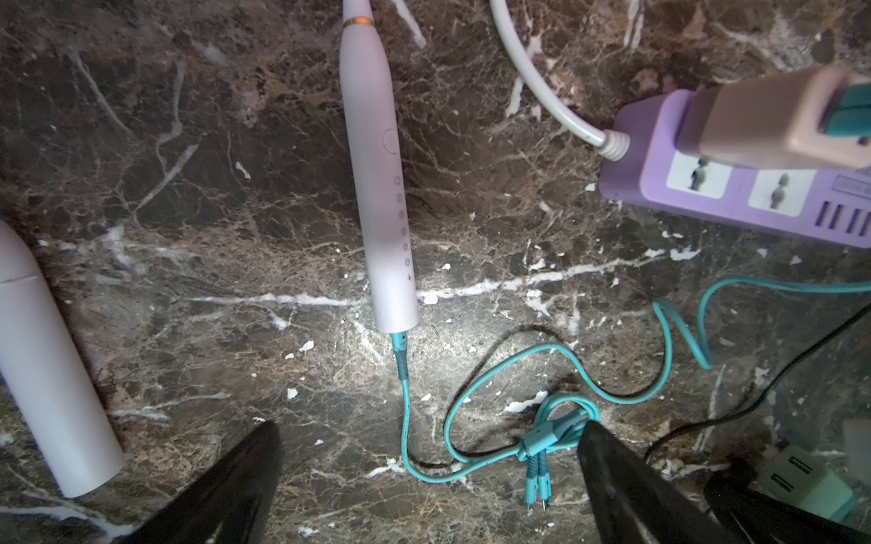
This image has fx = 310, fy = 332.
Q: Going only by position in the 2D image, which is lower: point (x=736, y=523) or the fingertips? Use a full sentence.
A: In the 2D image, point (x=736, y=523) appears lower than the fingertips.
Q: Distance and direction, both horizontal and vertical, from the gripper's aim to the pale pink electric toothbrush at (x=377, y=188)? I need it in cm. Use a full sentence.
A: Depth aside, aligning with the pale pink electric toothbrush at (x=377, y=188) needs a move of 2.4 cm to the left and 5.3 cm up.
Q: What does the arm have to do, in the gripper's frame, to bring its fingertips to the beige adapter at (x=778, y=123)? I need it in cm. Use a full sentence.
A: For the tool tip to get to the beige adapter at (x=778, y=123), move it 12.3 cm to the right, 8.1 cm up and 5.4 cm forward.
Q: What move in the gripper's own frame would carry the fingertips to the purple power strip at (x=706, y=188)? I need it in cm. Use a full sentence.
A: The three-part move needed to put the fingertips on the purple power strip at (x=706, y=188) is 14.1 cm to the right, 5.0 cm up and 9.1 cm forward.
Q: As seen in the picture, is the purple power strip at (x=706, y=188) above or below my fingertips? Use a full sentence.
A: In the picture, the purple power strip at (x=706, y=188) is above the fingertips.
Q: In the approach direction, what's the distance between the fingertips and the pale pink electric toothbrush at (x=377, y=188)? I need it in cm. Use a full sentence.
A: The along-axis distance from the fingertips to the pale pink electric toothbrush at (x=377, y=188) works out to 8.3 cm.
